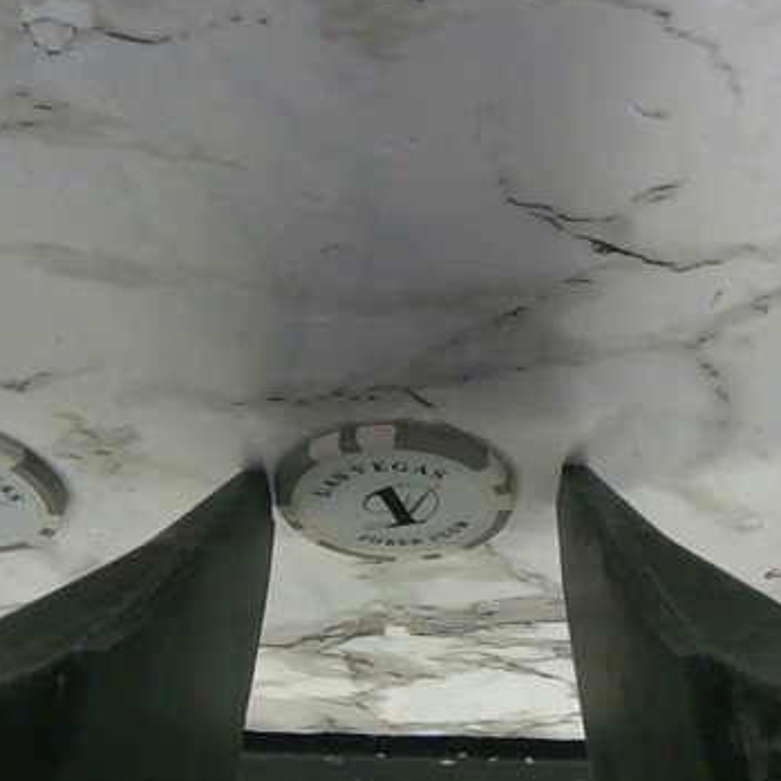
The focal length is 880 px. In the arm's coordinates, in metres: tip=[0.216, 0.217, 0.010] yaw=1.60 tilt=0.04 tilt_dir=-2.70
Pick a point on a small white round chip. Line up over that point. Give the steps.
Small white round chip: at (394, 488)
Going straight down, the gripper lands at: (415, 487)
Error right in the picture ≈ -0.004 m
Error up in the picture ≈ 0.004 m
Picture right, in the arm's axes = (cos(yaw), sin(yaw)) = (cos(1.60), sin(1.60)) = (-0.029, 1.000)
Picture up, in the arm's axes = (-sin(yaw), cos(yaw)) = (-1.000, -0.029)
Move = error right × picture right + error up × picture up = -0.004 × (-0.029, 1.000) + 0.004 × (-1.000, -0.029) = (-0.004, -0.004) m
Goal = tip + move = (0.216, 0.217) + (-0.004, -0.004) = (0.212, 0.213) m
Distance to move = √((-0.004)² + (-0.004)²) = 0.006 m
Lined up before the move (within 0.02 m)? 0.006 < 0.02, so yes
